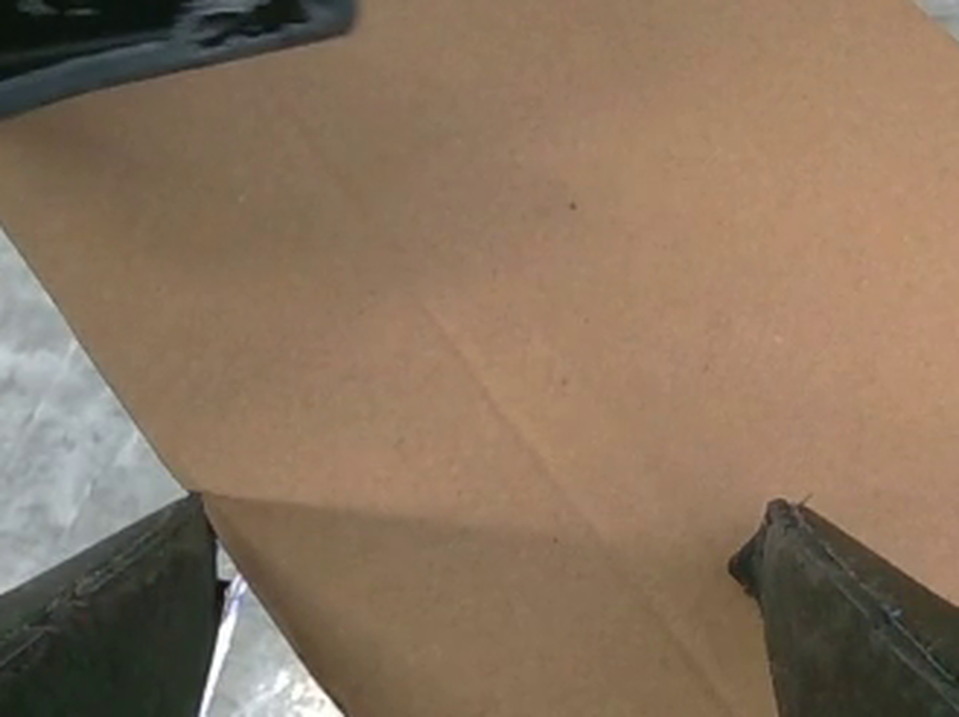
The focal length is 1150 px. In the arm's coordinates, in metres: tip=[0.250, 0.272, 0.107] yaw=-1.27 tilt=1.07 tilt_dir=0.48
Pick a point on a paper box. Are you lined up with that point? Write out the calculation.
Paper box: pixel (491, 292)
Going straight down, the gripper lands at: (487, 532)
Gap right in the picture ≈ 0.000 m
Gap up in the picture ≈ 0.033 m
Picture right, in the arm's axes = (cos(yaw), sin(yaw)) = (cos(-1.27), sin(-1.27)) = (0.296, -0.955)
Picture up, in the arm's axes = (-sin(yaw), cos(yaw)) = (0.955, 0.296)
Move = gap right × picture right + gap up × picture up = 0.000 × (0.296, -0.955) + 0.033 × (0.955, 0.296) = (0.032, 0.010) m
New position = tip + move = (0.250, 0.272) + (0.032, 0.010) = (0.282, 0.282) m
Length of the move = √(0.032² + 0.010²) = 0.034 m
Lined up (within 0.02 m)? 0.034 ≥ 0.02, so no
